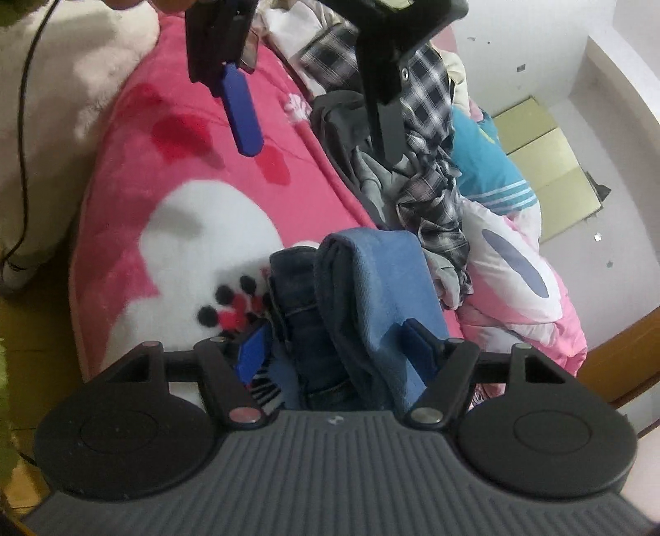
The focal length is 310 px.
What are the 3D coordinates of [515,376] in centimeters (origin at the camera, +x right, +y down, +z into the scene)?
(4.6, 3.1, 6.5)

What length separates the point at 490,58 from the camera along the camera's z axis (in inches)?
68.28

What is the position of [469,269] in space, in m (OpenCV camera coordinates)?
(0.296, 0.030, 0.649)

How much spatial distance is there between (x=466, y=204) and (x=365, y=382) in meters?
0.578

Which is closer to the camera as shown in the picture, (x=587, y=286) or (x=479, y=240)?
(x=479, y=240)

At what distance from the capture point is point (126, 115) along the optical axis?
165 mm

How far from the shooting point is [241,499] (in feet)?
0.113

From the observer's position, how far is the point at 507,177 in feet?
2.400

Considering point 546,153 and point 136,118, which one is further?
point 546,153

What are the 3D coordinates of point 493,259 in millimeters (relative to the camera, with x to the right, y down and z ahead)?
(348, 9, 625)

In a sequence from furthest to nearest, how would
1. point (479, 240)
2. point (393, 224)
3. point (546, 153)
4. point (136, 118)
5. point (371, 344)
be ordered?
point (546, 153), point (479, 240), point (393, 224), point (136, 118), point (371, 344)

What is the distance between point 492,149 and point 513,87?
2314 millimetres

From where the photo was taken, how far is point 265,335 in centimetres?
12.2

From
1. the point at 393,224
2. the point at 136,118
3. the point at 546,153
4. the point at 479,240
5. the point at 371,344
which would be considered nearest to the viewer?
the point at 371,344

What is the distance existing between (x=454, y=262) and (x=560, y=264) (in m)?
2.466

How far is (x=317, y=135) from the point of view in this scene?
402 millimetres

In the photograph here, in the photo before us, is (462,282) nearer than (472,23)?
Yes

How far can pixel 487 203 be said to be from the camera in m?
0.742

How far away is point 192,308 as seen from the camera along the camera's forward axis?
0.468 ft

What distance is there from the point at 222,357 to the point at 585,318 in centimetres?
303.7

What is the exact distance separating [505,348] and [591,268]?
2.384 metres

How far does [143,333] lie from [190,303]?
0.033 meters

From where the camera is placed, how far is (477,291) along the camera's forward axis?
0.660 metres
